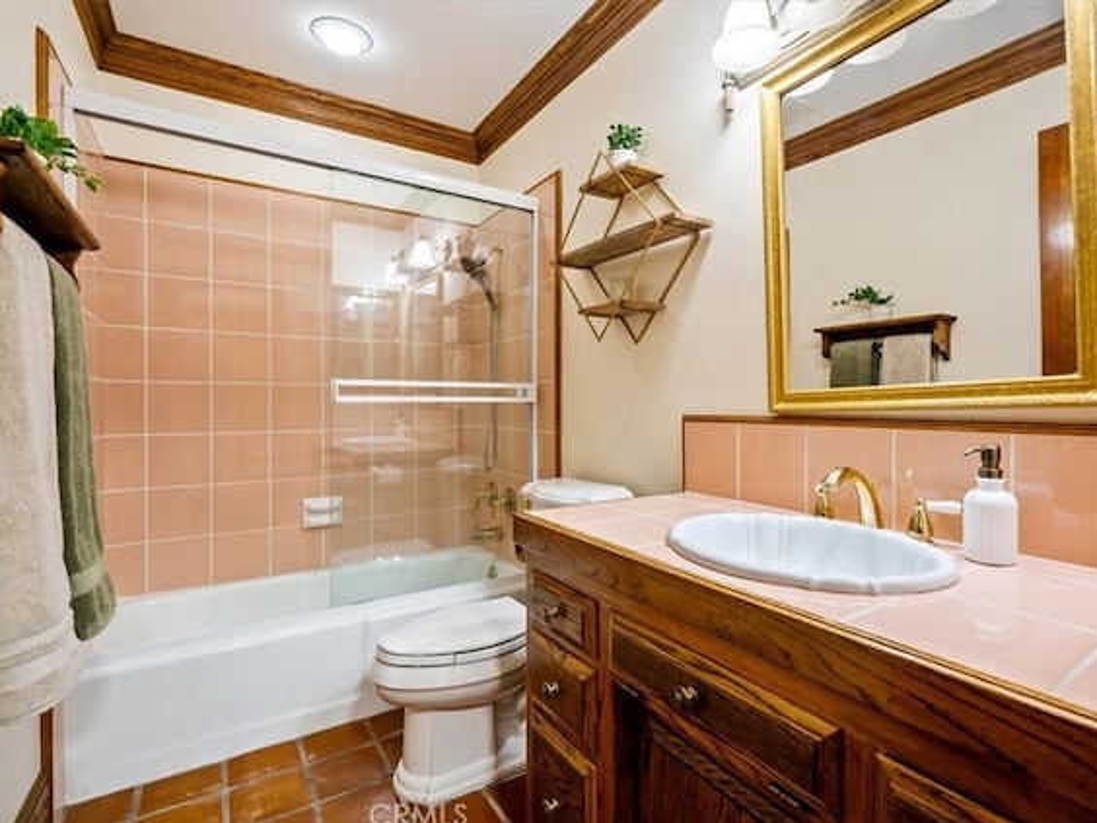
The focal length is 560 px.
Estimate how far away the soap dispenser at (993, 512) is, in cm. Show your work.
Edges: (990, 444), (989, 565)
True size: about 19.0 cm
Size in pixels = sqrt((990 - 989)^2 + (565 - 444)^2) = 121 px
Distance = focal length * true size / size in pixels = 560 * 19.0 / 121 = 87.9 cm
